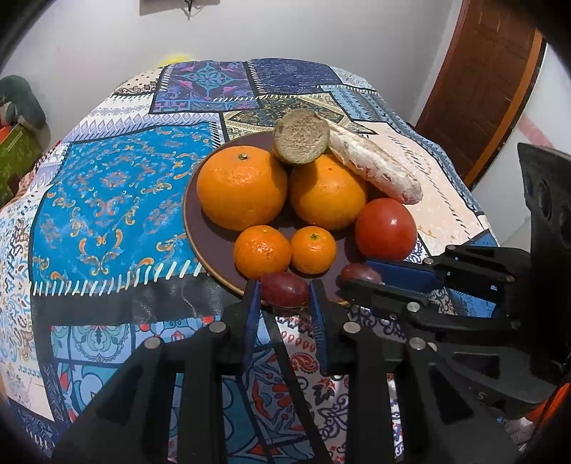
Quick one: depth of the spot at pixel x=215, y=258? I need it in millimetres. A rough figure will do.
143
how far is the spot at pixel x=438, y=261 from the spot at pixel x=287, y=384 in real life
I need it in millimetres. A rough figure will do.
126
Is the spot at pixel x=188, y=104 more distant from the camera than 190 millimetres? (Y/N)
Y
